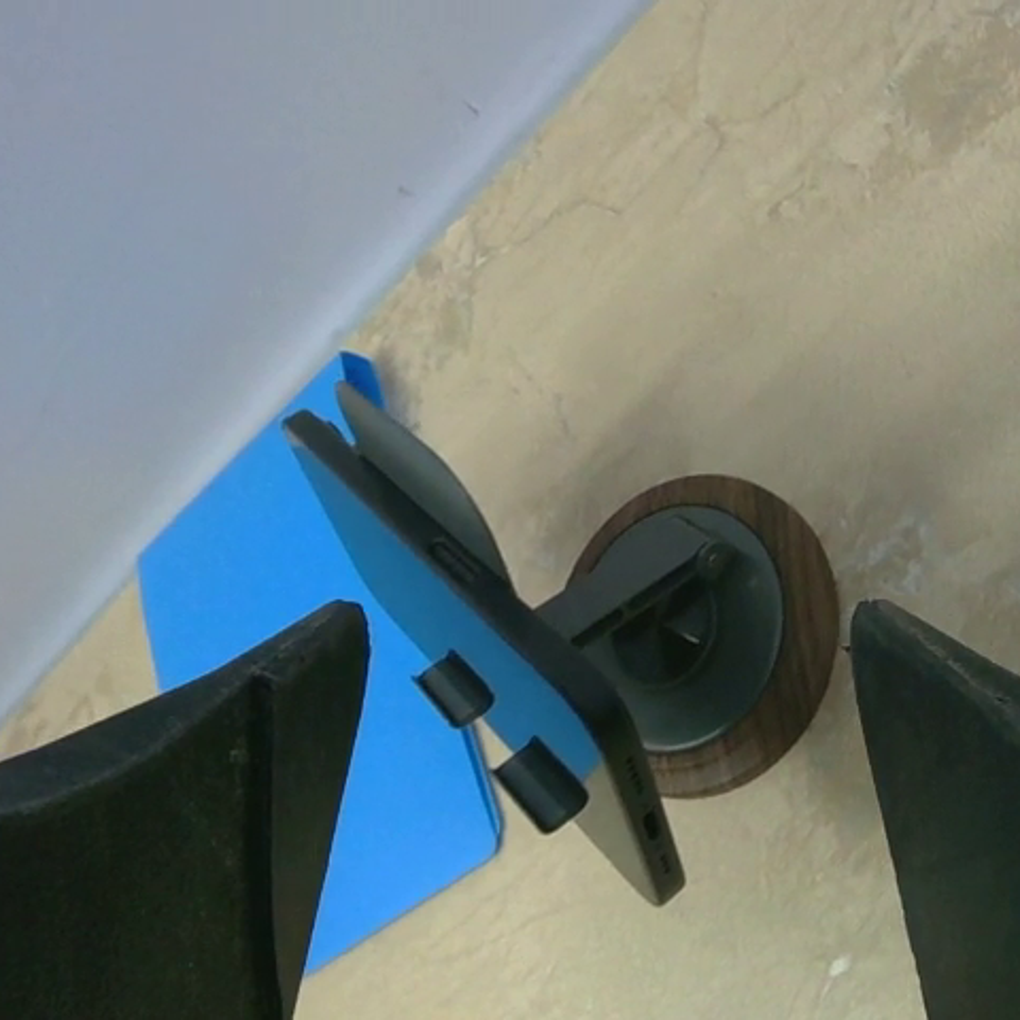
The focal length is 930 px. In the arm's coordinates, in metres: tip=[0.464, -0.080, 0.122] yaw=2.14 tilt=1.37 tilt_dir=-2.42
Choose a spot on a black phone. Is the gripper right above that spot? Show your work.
Black phone: at (542, 685)
Where the gripper would land: (887, 728)
Gap right in the image ≈ -0.018 m
Gap up in the image ≈ -0.008 m, after correcting for the viewing angle (in raw pixels, the point is above the landing spot)
Image right, in the arm's axes = (cos(yaw), sin(yaw)) = (cos(2.14), sin(2.14)) = (-0.539, 0.842)
Image up, in the arm's axes = (-sin(yaw), cos(yaw)) = (-0.842, -0.539)
Move = gap right * image right + gap up * image up = -0.018 * (-0.539, 0.842) + (-0.008) * (-0.842, -0.539) = (0.016, -0.011) m
Goal = tip + move = (0.464, -0.080) + (0.016, -0.011) = (0.480, -0.091) m
Distance to move = sqrt(0.016^2 + (-0.011)^2) = 0.019 m
Lined up (within 0.02 m)? 0.019 < 0.02, so yes
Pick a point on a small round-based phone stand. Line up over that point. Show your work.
Small round-based phone stand: at (698, 604)
Where the gripper would land: (887, 728)
Gap right in the image ≈ -0.044 m
Gap up in the image ≈ 0.037 m
Image right, in the arm's axes = (cos(yaw), sin(yaw)) = (cos(2.14), sin(2.14)) = (-0.539, 0.842)
Image up, in the arm's axes = (-sin(yaw), cos(yaw)) = (-0.842, -0.539)
Move = gap right * image right + gap up * image up = -0.044 * (-0.539, 0.842) + 0.037 * (-0.842, -0.539) = (-0.007, -0.057) m
Goal = tip + move = (0.464, -0.080) + (-0.007, -0.057) = (0.457, -0.137) m
Distance to move = sqrt((-0.007)^2 + (-0.057)^2) = 0.057 m
Lined up already (within 0.02 m)? 0.057 >= 0.02, so no
